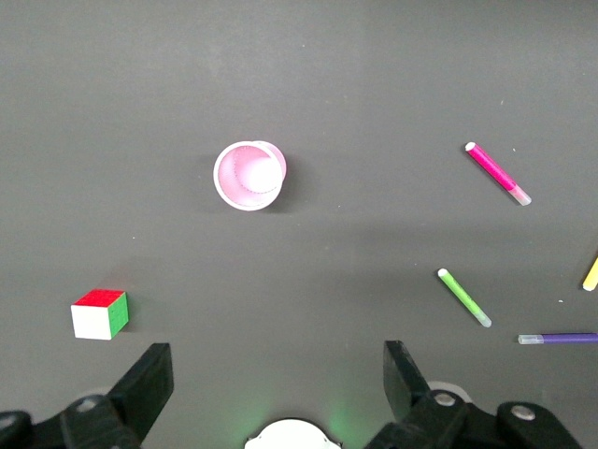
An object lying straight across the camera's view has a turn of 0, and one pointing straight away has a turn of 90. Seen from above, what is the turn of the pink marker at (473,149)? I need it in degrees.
41°
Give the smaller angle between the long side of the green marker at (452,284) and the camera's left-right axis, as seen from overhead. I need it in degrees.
46°
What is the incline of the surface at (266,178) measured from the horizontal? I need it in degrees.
0°
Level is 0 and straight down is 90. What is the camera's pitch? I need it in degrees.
75°
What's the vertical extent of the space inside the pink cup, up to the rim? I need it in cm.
8.6 centimeters
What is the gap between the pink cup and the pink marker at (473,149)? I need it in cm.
26.6 centimeters
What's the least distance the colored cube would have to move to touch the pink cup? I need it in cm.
27.3 centimeters
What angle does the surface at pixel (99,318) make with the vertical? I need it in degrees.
88°
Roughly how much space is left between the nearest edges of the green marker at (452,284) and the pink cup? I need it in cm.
28.5 centimeters
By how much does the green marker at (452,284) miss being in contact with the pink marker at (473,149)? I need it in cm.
15.1 centimeters
